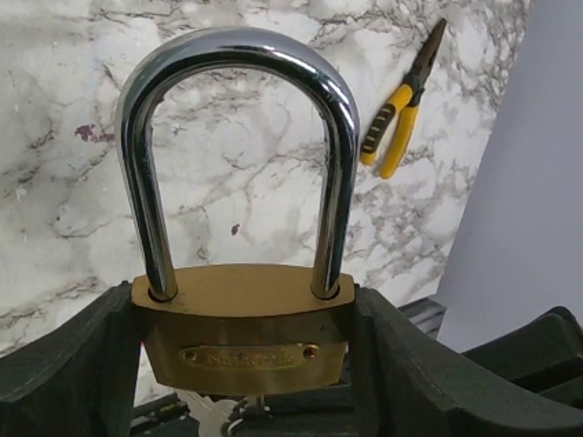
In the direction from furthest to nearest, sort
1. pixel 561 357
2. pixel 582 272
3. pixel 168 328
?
pixel 582 272 → pixel 561 357 → pixel 168 328

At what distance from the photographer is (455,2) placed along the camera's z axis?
543mm

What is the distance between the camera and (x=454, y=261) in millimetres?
810

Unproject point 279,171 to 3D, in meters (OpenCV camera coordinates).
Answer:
(-0.010, -0.037, 0.431)

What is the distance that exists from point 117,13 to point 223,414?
0.698 ft

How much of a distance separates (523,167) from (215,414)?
65.9cm

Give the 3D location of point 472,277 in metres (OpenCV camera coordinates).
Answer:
(0.263, 0.087, 0.795)

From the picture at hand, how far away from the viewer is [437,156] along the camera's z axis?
639mm

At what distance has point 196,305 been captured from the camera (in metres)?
0.134

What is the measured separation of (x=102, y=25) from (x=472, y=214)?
2.062 feet

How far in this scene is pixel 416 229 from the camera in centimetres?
66.9

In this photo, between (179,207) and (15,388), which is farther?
(179,207)

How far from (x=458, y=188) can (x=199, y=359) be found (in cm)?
63.6

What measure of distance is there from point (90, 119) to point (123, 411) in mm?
213

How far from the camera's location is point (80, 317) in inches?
4.45

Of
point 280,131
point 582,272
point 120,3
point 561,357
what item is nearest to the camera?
point 561,357

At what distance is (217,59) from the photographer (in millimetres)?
104

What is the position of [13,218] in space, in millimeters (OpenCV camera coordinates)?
(-147, 0, 279)

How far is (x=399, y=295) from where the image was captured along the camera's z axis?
0.702 meters

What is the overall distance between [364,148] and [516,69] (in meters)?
0.354

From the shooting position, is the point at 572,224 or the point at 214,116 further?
the point at 572,224

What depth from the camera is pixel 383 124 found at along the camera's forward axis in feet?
1.631
